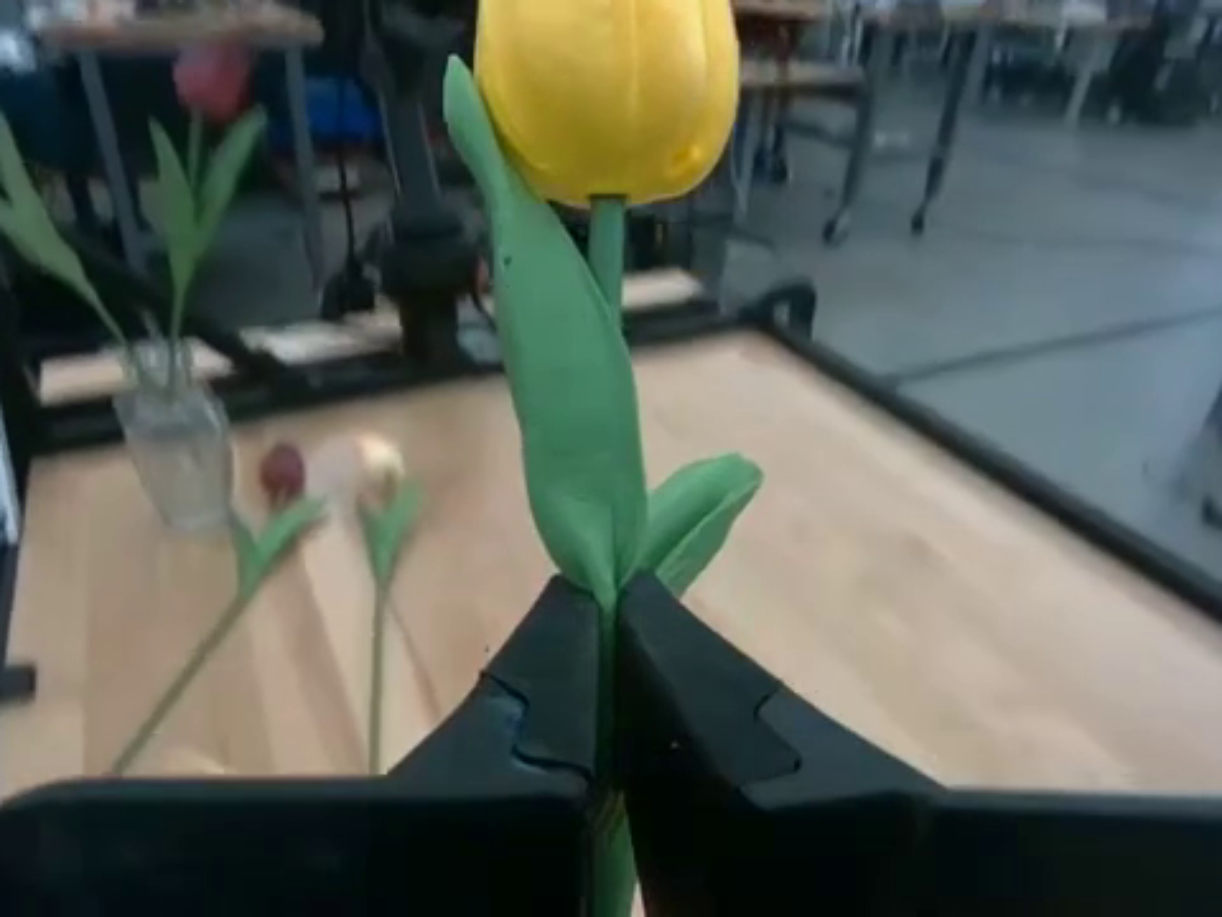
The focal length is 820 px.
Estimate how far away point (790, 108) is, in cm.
409.4
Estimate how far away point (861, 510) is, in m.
0.643
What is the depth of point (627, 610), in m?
0.093
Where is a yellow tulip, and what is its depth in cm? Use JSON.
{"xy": [604, 92], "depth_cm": 9.9}
